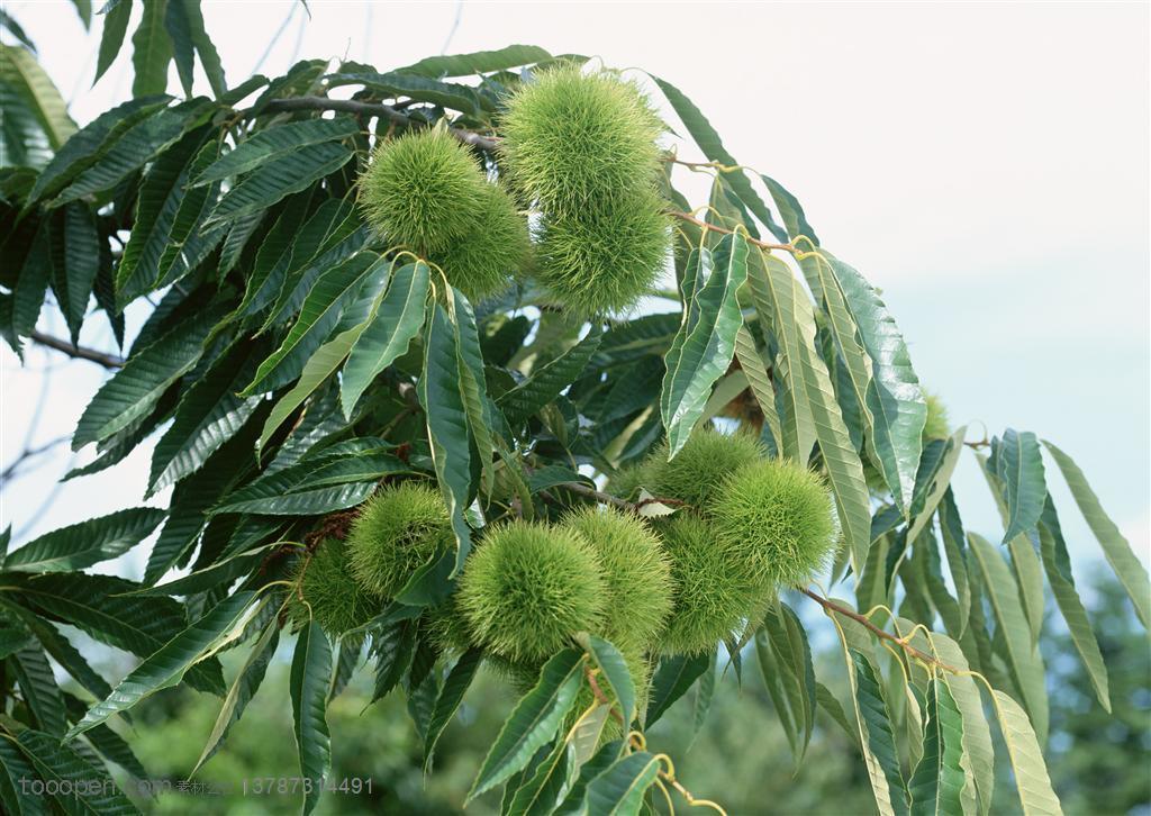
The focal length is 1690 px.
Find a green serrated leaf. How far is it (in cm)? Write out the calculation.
Pixel: (447, 423)
Opposite edges: (434, 302), (462, 565)
Span in the image = sqrt((462 - 434)**2 + (565 - 302)**2) = 264 px
True span ~ 11.3 cm
Distance from the camera = focal length * true span / span in the image = 1690 * 11.3 / 264 = 72.3 cm
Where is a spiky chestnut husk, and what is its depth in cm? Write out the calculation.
Pixel: (579, 138)
Opposite edges: (504, 139), (659, 136)
Span in the image = sqrt((659 - 504)**2 + (139 - 136)**2) = 155 px
True span ~ 7.4 cm
Distance from the camera = focal length * true span / span in the image = 1690 * 7.4 / 155 = 80.7 cm
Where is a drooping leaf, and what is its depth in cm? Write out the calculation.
Pixel: (812, 400)
Opposite edges: (766, 255), (862, 567)
Span in the image = sqrt((862 - 766)**2 + (567 - 255)**2) = 326 px
True span ~ 15.8 cm
Distance from the camera = focal length * true span / span in the image = 1690 * 15.8 / 326 = 81.9 cm
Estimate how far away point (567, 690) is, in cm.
70.8
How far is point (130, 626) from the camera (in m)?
0.922
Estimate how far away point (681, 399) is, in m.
0.738
